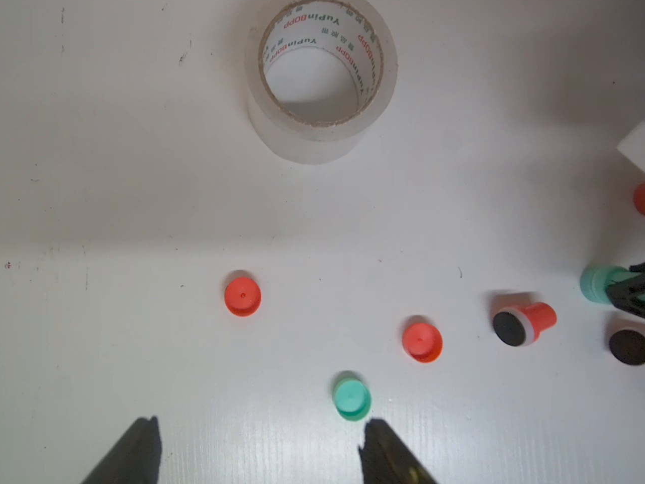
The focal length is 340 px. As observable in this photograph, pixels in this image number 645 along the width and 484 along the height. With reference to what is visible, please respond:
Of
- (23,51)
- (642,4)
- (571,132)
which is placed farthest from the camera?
(642,4)

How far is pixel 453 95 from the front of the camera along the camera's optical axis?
285 mm

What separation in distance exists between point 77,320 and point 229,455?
0.465ft

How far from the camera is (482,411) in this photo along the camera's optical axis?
269 millimetres

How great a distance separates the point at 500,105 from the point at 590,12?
10.7 cm

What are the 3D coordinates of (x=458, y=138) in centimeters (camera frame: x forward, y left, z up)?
(28.3, -10.0, 7.4)

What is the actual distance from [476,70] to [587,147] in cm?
10.2

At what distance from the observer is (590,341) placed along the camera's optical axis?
11.45 inches

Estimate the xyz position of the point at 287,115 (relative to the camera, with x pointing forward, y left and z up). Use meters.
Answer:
(0.210, 0.023, 0.074)

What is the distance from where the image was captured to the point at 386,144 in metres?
0.271

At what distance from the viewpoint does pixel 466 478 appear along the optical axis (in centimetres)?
26.3

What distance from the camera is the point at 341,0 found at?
224 mm

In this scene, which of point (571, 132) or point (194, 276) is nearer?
point (194, 276)

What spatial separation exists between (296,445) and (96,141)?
255 mm

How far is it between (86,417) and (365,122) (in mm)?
267

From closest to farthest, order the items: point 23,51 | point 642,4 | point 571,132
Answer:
point 23,51
point 571,132
point 642,4

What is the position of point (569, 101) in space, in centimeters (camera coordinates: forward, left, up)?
(30.4, -18.7, 10.3)

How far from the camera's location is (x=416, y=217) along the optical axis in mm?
271

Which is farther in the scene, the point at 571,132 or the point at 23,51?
the point at 571,132

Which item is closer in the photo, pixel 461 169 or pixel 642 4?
pixel 461 169

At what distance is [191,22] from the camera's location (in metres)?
0.248

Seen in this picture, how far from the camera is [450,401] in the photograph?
0.869ft

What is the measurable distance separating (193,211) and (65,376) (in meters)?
0.143
